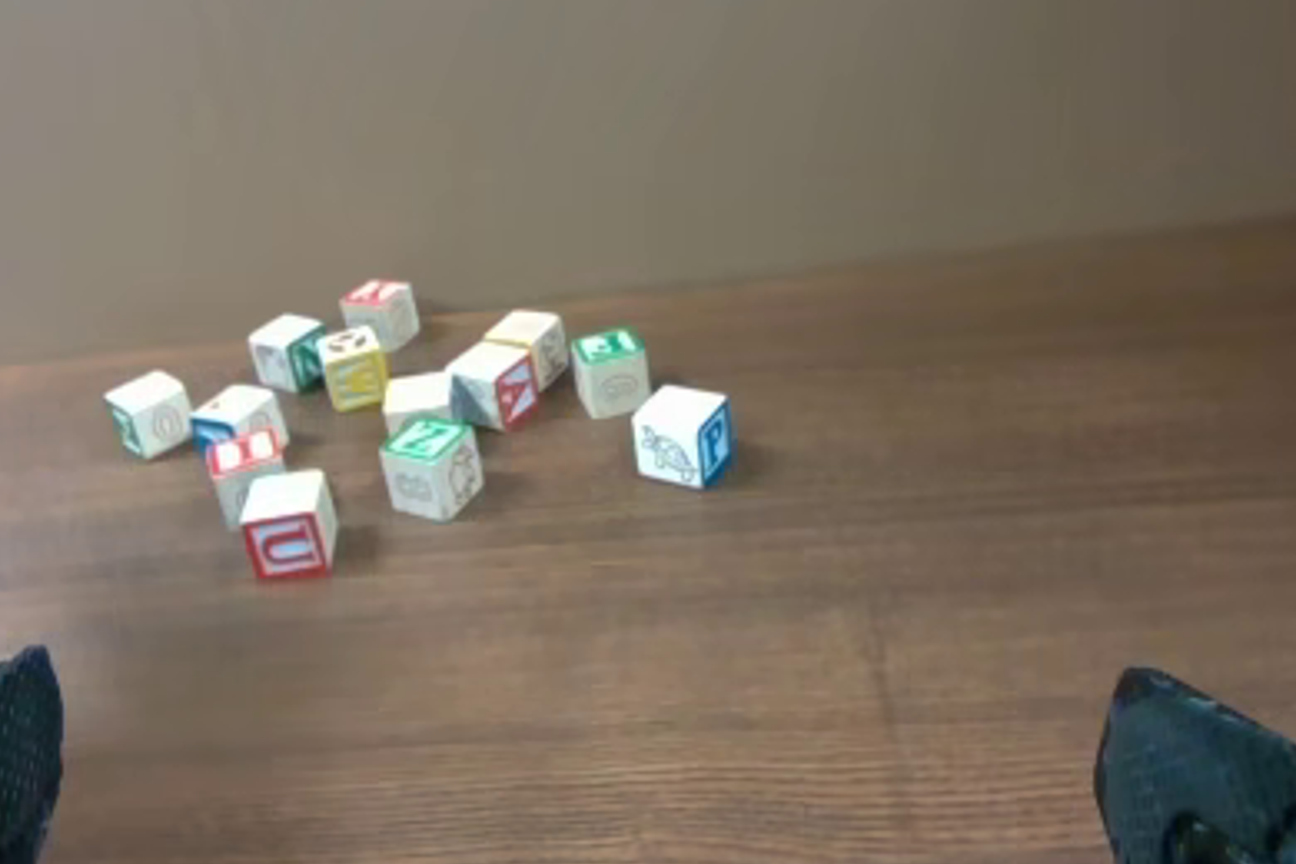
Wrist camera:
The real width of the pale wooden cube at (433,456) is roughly 40 millimetres.
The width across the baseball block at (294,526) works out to 36 millimetres.
